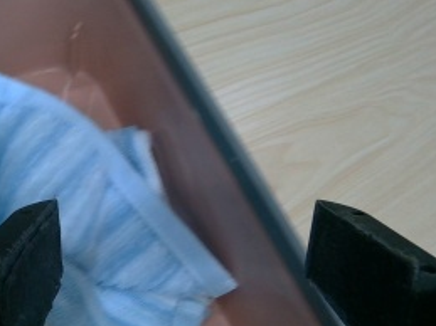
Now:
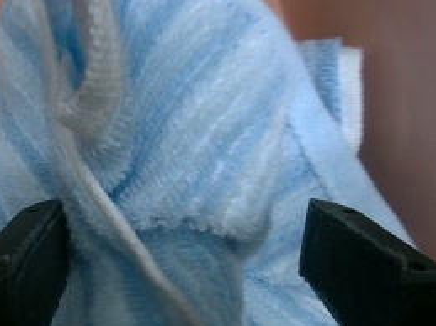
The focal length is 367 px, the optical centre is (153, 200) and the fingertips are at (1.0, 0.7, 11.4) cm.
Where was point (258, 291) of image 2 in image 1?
[113, 295]
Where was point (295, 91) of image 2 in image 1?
[111, 161]
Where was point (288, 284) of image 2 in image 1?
[130, 286]
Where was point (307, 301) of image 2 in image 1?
[151, 297]
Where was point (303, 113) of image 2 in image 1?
[119, 174]
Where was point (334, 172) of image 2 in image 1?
[145, 207]
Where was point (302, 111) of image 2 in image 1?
[118, 173]
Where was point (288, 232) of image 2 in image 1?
[126, 251]
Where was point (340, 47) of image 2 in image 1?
[135, 131]
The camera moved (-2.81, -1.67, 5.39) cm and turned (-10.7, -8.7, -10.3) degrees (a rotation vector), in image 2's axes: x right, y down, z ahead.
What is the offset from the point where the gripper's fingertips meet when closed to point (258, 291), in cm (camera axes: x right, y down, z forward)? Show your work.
In image 1: (113, 295)
Lens distortion: small
Corrected for the turn = (113, 295) rotated by (10.7, 8.7, 10.3) degrees = (159, 221)
Parallax in x = 159 - 258 = -99 px
Pixels from centre = 159 - 153 = 6 px
Depth = (focal length × move right - pixels from centre × move ahead) / parallax = (367 × (-2.81) - 6 × 5.39) / (-99) = (-1031.27 - 32.34) / (-99) = -1063.61 / (-99) = 10.7 cm
Right of the camera = (x - centre x) × depth / focal length = (258 - 153) × 10.7 / 367 = 3.1 cm
Down from the camera = (y - centre y) × depth / focal length = (291 - 200) × 10.7 / 367 = 2.7 cm
From the fingertips = (right, down, depth) - fingertips = (3.1, 2.7, 10.7) - (1.0, 0.7, 11.4) = (2.1, 2.0, -0.7) cm
Is that point where the fingertips would close? maybe
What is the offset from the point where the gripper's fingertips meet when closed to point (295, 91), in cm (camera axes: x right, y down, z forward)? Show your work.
In image 1: (111, 161)
Lens distortion: small
Corrected for the turn = (111, 161) rotated by (10.7, 8.7, 10.3) degrees = (180, 88)
Parallax in x = 180 - 295 = -115 px
Pixels from centre = 180 - 153 = 27 px
Depth = (focal length × move right - pixels from centre × move ahead) / parallax = (367 × (-2.81) - 27 × 5.39) / (-115) = (-1031.27 - 145.53) / (-115) = -1176.8 / (-115) = 10.2 cm
Right of the camera = (x - centre x) × depth / focal length = (295 - 153) × 10.2 / 367 = 3.9 cm
Down from the camera = (y - centre y) × depth / focal length = (91 - 200) × 10.2 / 367 = -3.0 cm
From the fingertips = (right, down, depth) - fingertips = (3.9, -3.0, 10.2) - (1.0, 0.7, 11.4) = (2.9, -3.7, -1.2) cm
Is that point where the fingertips would close? no
